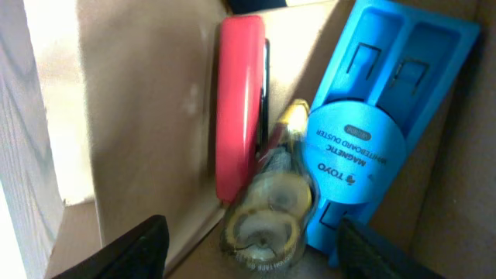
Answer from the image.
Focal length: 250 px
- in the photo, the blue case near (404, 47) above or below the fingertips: above
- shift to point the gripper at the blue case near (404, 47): right 7.2 cm, up 6.0 cm
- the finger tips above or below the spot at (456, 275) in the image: above
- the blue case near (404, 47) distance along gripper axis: 5.1 cm
